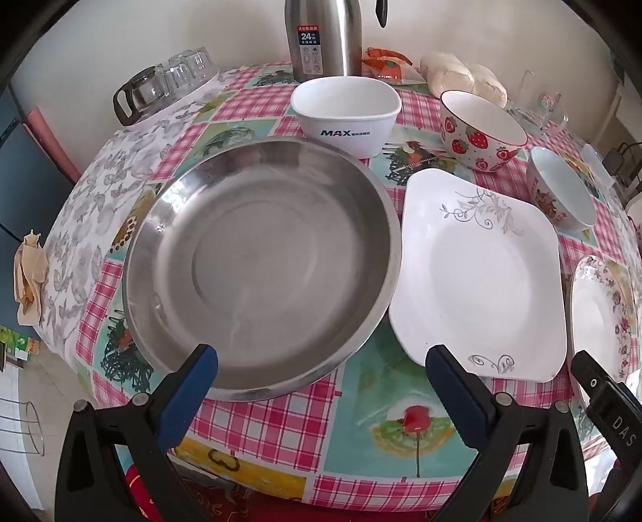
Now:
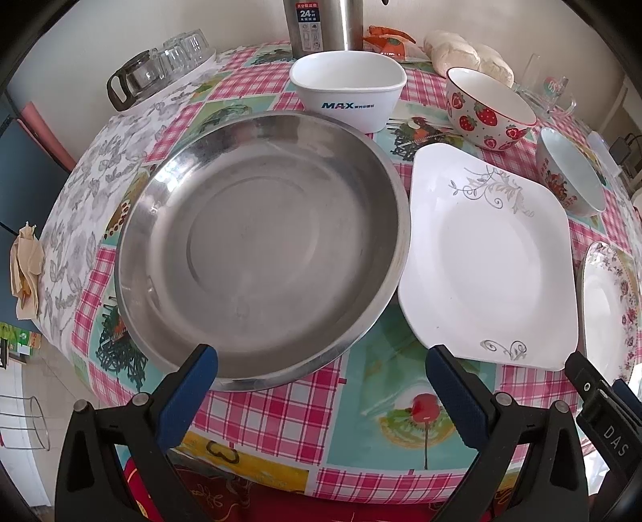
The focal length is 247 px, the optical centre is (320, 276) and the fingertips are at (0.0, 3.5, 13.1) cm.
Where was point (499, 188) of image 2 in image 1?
[489, 209]
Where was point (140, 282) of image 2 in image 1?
[146, 297]
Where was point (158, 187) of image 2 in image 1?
[164, 207]
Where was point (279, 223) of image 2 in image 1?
[280, 246]
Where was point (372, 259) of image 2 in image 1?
[366, 281]
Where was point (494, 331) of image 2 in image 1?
[483, 346]
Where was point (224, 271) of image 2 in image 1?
[227, 289]
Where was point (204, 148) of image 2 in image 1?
[209, 171]
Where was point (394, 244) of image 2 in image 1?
[386, 266]
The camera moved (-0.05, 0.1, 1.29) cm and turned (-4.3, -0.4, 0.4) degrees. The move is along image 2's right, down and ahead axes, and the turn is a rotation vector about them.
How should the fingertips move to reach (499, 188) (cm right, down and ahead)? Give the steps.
In image 1: (489, 209)
Lens distortion: too large to triangulate
Depth ≈ 17.0 cm
Right of the camera ≈ 16.3 cm
Down from the camera ≈ -8.0 cm
From the fingertips = (right, down, depth) − fingertips = (16.3, -8.0, 17.0) − (0.0, 3.5, 13.1) = (16.3, -11.5, 3.9) cm
Would closing now pinch that exact spot? no
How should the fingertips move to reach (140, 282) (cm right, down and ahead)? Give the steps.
In image 1: (146, 297)
Lens distortion: too large to triangulate
Depth ≈ 16.6 cm
Right of the camera ≈ -15.0 cm
Down from the camera ≈ 0.5 cm
From the fingertips = (right, down, depth) − fingertips = (-15.0, 0.5, 16.6) − (0.0, 3.5, 13.1) = (-15.0, -3.0, 3.5) cm
Would closing now pinch that exact spot? no
